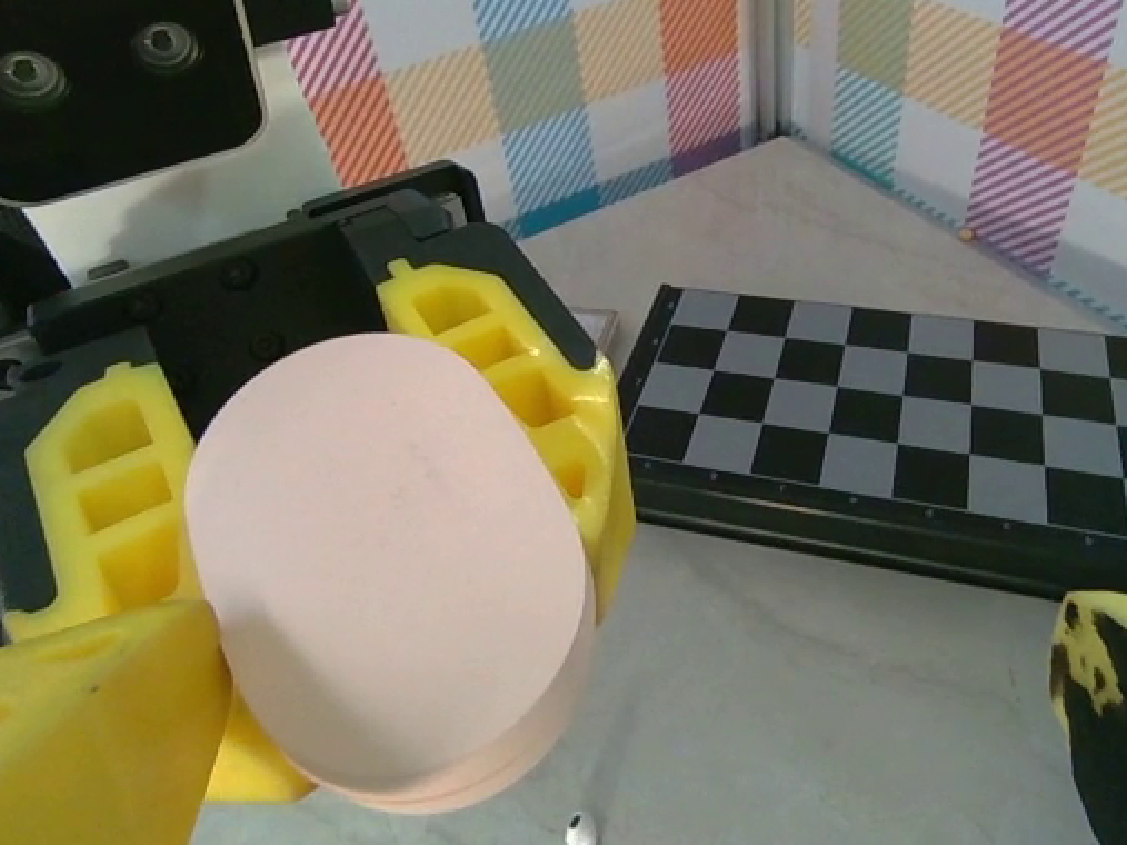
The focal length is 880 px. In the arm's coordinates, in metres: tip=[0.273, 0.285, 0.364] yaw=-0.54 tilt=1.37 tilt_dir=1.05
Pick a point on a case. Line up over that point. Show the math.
Case: pixel (385, 568)
Spot straight below the gripper: below the picture
Offset right in the picture ≈ -0.027 m
Offset up in the picture ≈ 0.006 m
Picture right, in the arm's axes = (cos(yaw), sin(yaw)) = (cos(-0.54), sin(-0.54)) = (0.858, -0.514)
Picture up, in the arm's axes = (-sin(yaw), cos(yaw)) = (0.514, 0.858)
Move = offset right × picture right + offset up × picture up = -0.027 × (0.858, -0.514) + 0.006 × (0.514, 0.858) = (-0.020, 0.019) m
Target = tip + move = (0.273, 0.285) + (-0.020, 0.019) = (0.253, 0.304) m
Distance to move = √((-0.020)² + 0.019²) = 0.028 m
Lined up before the move (within 0.02 m)? 0.028 ≥ 0.02, so no
